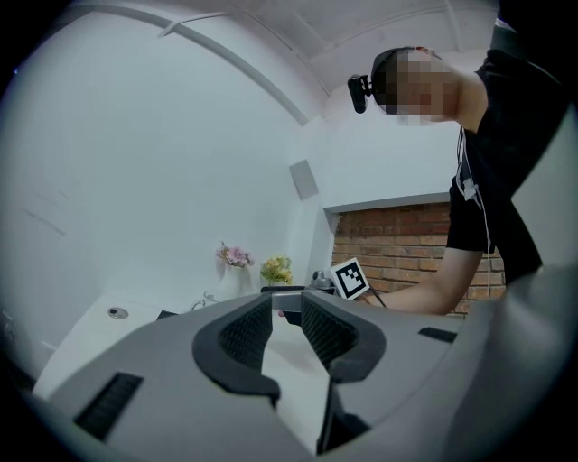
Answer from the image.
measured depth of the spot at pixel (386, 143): 24.0 in
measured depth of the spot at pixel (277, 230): 28.9 in
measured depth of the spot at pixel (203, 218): 19.0 in
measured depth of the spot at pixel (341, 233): 32.5 in
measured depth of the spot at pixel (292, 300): 7.7 in
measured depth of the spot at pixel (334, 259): 31.6 in
